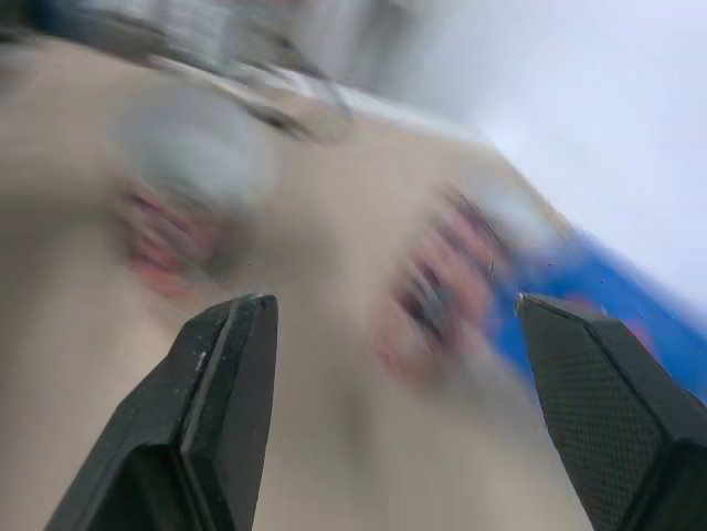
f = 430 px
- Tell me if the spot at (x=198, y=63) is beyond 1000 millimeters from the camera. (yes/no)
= no
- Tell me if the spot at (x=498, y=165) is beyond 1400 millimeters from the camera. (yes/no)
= no
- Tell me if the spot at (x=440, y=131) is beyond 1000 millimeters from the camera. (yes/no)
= no
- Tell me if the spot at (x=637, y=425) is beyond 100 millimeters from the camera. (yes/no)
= no
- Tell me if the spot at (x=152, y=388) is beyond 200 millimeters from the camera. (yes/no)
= no
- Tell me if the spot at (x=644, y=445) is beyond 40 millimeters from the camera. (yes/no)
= yes
